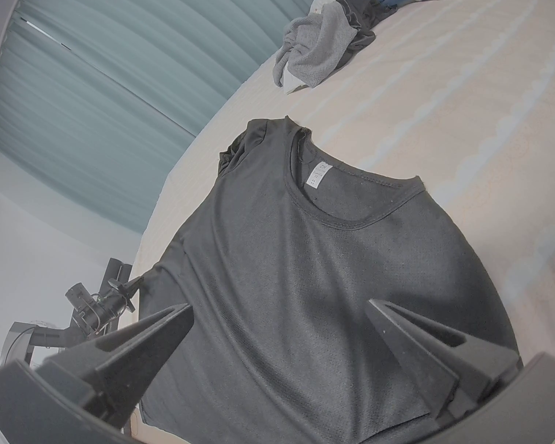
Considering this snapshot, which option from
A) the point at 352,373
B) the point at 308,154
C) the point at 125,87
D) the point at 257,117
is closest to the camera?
the point at 352,373

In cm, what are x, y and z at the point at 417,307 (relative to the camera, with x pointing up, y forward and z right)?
(-5.3, 9.5, 8.5)

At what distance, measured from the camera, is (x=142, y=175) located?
5.452ft

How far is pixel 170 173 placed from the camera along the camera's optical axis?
1461mm

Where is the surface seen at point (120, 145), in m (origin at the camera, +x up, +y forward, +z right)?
(0.701, 1.370, -1.482)

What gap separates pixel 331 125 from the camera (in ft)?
0.74

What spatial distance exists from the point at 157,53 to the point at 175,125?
603mm

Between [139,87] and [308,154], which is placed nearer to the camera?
[308,154]

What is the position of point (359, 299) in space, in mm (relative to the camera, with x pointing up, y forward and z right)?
(-54, 122, 57)

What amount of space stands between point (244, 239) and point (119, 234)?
270.0 centimetres

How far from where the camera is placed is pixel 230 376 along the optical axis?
6.33 inches

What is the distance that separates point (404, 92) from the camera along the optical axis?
0.536 ft

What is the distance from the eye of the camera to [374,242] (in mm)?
133

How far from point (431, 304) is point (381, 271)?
0.04 metres

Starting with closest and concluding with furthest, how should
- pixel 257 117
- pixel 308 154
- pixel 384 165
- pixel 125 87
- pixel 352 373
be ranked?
pixel 352 373 < pixel 384 165 < pixel 308 154 < pixel 257 117 < pixel 125 87

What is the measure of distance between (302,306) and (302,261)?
40 mm

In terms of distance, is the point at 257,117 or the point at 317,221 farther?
the point at 257,117

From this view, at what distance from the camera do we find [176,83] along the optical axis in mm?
1127

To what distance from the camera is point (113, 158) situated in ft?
4.73

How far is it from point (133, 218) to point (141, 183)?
0.65 metres

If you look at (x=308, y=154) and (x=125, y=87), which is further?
(x=125, y=87)

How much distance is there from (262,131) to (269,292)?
28.2cm

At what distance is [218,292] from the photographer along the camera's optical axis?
0.761 feet
